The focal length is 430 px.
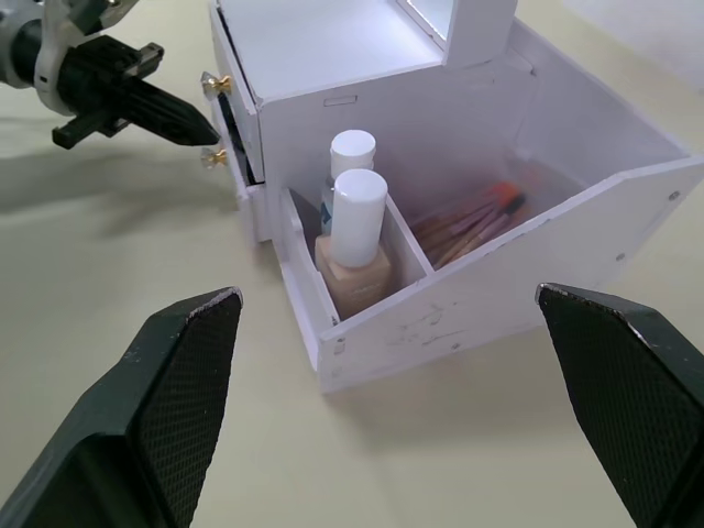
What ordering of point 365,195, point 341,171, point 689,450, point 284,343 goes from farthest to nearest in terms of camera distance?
point 284,343, point 341,171, point 365,195, point 689,450

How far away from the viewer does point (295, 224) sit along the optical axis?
9.88 inches

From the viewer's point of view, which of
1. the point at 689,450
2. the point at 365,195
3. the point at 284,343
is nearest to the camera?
the point at 689,450

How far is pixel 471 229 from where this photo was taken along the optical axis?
307 millimetres

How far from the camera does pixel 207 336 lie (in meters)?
0.079

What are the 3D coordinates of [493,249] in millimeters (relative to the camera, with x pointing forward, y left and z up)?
(194, -62, 4)

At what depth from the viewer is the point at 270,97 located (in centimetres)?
23.0

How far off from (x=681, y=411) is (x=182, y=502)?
0.246ft

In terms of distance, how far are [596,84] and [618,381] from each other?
241 mm

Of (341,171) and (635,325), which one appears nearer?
(635,325)

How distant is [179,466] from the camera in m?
0.067

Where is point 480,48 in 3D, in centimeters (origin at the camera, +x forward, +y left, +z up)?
(24.8, -7.2, 11.9)

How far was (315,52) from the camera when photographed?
267 mm

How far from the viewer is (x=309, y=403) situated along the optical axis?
254 millimetres

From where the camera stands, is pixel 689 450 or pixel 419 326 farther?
pixel 419 326

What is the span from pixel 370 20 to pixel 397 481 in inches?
11.51

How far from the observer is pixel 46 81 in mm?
293

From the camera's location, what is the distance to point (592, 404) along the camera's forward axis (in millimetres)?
82

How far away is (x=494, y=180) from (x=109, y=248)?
293 millimetres

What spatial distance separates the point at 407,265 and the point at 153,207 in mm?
222

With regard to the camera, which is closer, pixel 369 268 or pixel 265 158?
pixel 369 268

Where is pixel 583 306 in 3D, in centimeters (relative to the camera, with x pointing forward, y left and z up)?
(8.5, -4.5, -1.0)

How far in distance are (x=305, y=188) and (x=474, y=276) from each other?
0.412 feet
